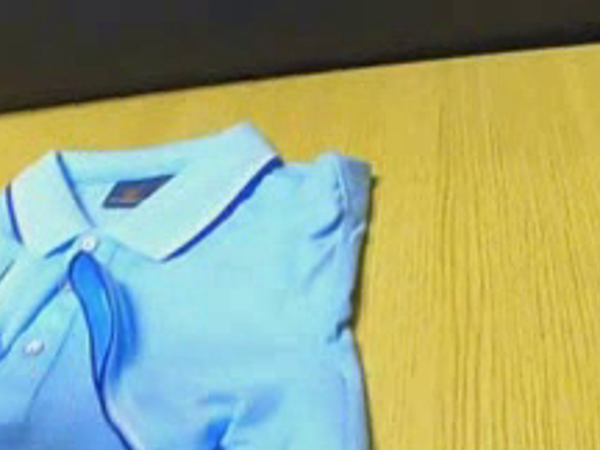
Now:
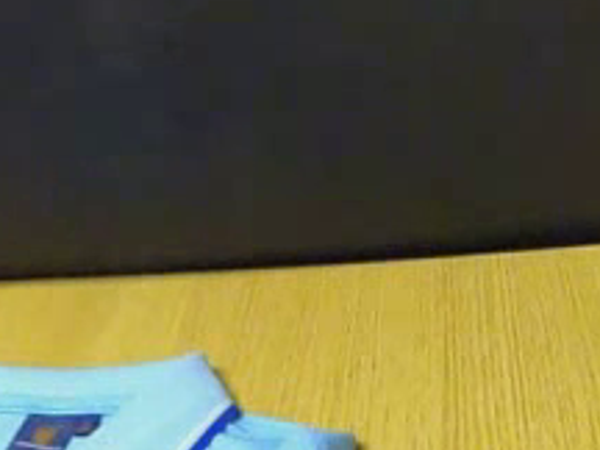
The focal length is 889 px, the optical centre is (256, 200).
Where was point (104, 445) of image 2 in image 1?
[180, 190]
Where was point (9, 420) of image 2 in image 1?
[101, 187]
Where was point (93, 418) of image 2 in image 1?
[170, 178]
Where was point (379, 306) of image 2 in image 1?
[388, 96]
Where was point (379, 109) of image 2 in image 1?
out of view
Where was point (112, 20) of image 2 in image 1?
out of view
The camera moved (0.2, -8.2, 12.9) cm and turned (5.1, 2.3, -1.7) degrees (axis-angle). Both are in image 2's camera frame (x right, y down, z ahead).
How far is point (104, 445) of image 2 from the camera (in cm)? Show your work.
Match in image 1: (180, 190)
Lens distortion: too large to triangulate
Depth ≈ 35.9 cm
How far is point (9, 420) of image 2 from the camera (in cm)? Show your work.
Match in image 1: (101, 187)
Lens distortion: too large to triangulate
Depth ≈ 39.4 cm
